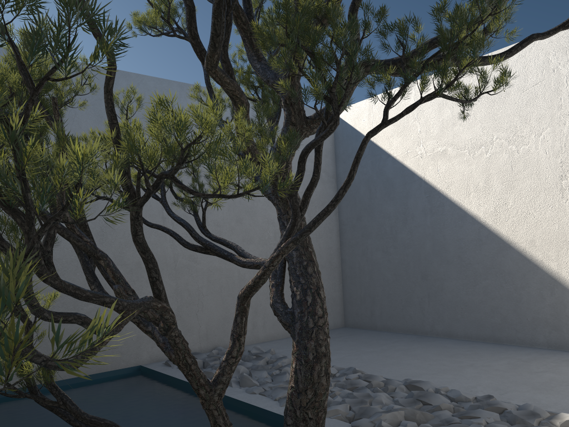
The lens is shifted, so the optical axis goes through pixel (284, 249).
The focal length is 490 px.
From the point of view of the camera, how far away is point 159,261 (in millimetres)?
4739

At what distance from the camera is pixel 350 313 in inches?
243

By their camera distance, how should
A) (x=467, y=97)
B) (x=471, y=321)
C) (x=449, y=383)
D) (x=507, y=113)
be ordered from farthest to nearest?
(x=471, y=321)
(x=507, y=113)
(x=449, y=383)
(x=467, y=97)

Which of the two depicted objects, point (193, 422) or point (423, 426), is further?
point (193, 422)

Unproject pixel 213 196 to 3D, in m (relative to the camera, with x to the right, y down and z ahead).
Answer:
(-0.14, -0.10, 0.97)

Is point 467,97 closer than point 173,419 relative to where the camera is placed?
Yes

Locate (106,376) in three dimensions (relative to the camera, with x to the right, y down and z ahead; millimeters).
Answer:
(-1585, 1130, 4375)

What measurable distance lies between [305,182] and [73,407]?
4662 millimetres

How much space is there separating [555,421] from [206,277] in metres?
3.41

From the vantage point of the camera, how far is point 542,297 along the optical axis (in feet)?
14.3

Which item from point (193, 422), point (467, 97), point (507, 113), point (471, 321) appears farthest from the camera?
point (471, 321)

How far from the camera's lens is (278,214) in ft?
6.87

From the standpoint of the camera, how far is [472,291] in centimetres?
487

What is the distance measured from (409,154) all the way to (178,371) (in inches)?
130

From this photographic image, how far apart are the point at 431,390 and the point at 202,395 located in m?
2.02

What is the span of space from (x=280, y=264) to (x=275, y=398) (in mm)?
1431

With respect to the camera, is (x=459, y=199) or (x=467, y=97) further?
(x=459, y=199)

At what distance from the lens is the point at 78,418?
1584 mm

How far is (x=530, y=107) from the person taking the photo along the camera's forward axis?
4.38 metres

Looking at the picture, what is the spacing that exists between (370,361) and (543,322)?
159 centimetres

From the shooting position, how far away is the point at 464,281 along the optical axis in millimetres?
4936

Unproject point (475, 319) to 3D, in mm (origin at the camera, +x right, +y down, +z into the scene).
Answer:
(1890, 693, 4853)

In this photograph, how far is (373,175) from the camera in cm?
581
